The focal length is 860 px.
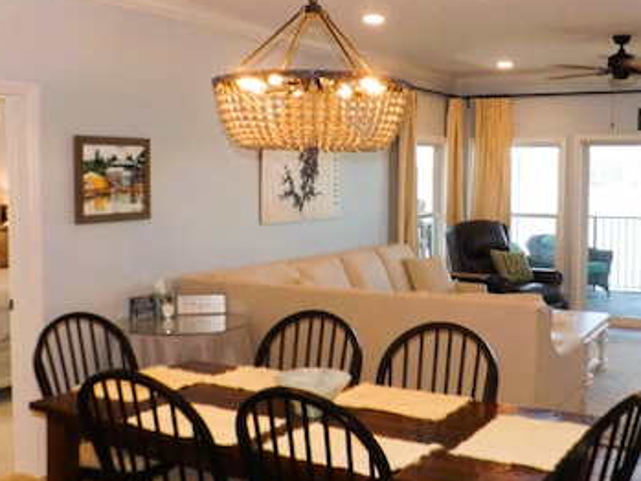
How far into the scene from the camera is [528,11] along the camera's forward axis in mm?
5077

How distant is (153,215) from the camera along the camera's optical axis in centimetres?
503

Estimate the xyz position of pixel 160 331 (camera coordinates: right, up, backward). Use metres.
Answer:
(-0.82, -0.47, -4.49)

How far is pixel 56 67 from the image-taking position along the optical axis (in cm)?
436

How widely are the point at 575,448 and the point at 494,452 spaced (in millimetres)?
324

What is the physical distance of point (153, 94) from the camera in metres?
4.98

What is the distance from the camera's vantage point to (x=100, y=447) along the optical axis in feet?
8.98

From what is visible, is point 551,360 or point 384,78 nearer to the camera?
point 384,78

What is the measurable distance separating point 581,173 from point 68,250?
5549mm

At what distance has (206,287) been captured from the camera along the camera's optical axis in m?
5.03

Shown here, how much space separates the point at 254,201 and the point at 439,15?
5.78ft

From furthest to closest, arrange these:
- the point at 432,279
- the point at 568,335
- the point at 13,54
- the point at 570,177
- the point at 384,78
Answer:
the point at 570,177
the point at 432,279
the point at 568,335
the point at 13,54
the point at 384,78

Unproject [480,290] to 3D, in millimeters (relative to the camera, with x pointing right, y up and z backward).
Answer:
(1361, -429, -7201)

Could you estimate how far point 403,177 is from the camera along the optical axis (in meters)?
7.63

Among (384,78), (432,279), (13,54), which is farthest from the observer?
(432,279)

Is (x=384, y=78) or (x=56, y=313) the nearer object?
(x=384, y=78)

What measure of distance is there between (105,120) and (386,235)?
11.5 ft

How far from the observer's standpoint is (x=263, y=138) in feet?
9.67

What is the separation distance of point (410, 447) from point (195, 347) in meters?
2.49

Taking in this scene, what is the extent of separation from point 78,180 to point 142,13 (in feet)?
3.43

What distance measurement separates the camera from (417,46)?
6.60 m

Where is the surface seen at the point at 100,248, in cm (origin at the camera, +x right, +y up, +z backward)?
(-117, -4, -469)

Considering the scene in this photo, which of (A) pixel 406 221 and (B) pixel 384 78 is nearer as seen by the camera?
(B) pixel 384 78
